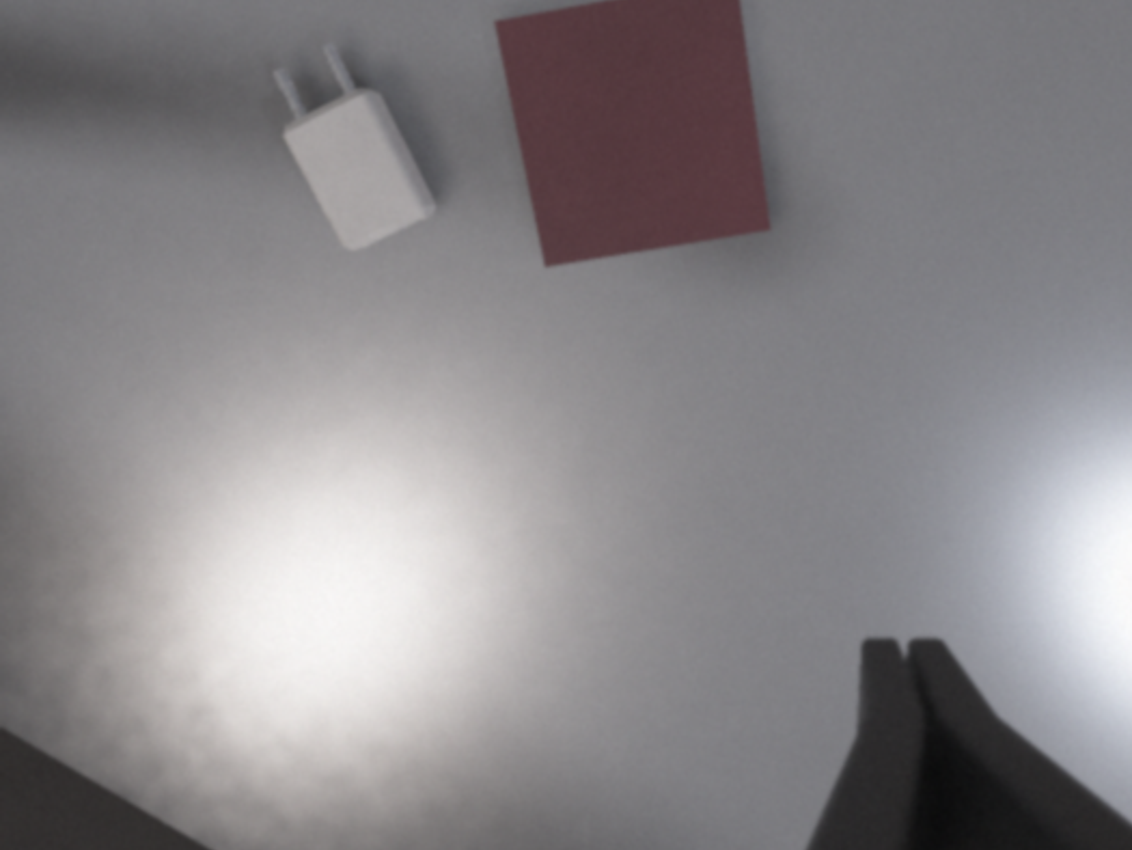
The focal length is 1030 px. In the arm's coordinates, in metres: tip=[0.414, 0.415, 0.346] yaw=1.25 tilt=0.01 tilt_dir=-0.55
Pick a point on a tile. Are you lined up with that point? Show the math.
Tile: at (637, 121)
Going straight down, the gripper lands at: (770, 314)
Offset right in the picture ~ -0.047 m
Offset up in the picture ~ 0.066 m
Picture right, in the arm's axes = (cos(yaw), sin(yaw)) = (cos(1.25), sin(1.25)) = (0.315, 0.949)
Picture up, in the arm's axes = (-sin(yaw), cos(yaw)) = (-0.949, 0.315)
Move = offset right * picture right + offset up * picture up = -0.047 * (0.315, 0.949) + 0.066 * (-0.949, 0.315) = (-0.077, -0.024) m
New position = tip + move = (0.414, 0.415) + (-0.077, -0.024) = (0.337, 0.391) m
Length of the move = sqrt((-0.077)**2 + (-0.024)**2) = 0.081 m
Lined up (within 0.02 m)? 0.081 >= 0.02, so no
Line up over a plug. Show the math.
Plug: at (356, 160)
Going straight down, the gripper lands at: (770, 314)
Offset right in the picture ~ -0.143 m
Offset up in the picture ~ 0.055 m
Picture right, in the arm's axes = (cos(yaw), sin(yaw)) = (cos(1.25), sin(1.25)) = (0.315, 0.949)
Picture up, in the arm's axes = (-sin(yaw), cos(yaw)) = (-0.949, 0.315)
Move = offset right * picture right + offset up * picture up = -0.143 * (0.315, 0.949) + 0.055 * (-0.949, 0.315) = (-0.097, -0.118) m
New position = tip + move = (0.414, 0.415) + (-0.097, -0.118) = (0.317, 0.297) m
Length of the move = sqrt((-0.097)**2 + (-0.118)**2) = 0.153 m
Lined up before moving (within 0.02 m)? 0.153 >= 0.02, so no
